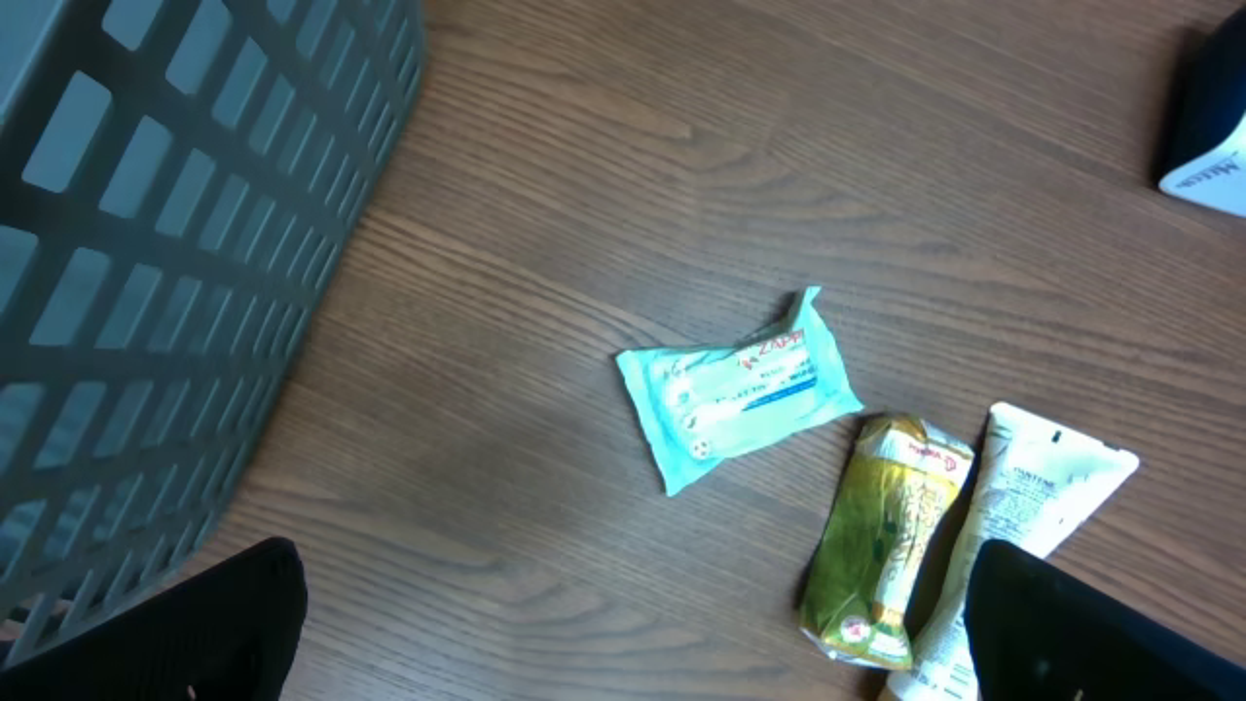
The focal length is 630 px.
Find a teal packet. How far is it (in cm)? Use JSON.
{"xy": [725, 400], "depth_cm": 35.0}
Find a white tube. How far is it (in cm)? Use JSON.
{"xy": [1054, 474], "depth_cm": 35.7}
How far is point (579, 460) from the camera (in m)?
0.371
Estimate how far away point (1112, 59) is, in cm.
41.6
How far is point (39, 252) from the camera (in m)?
0.144
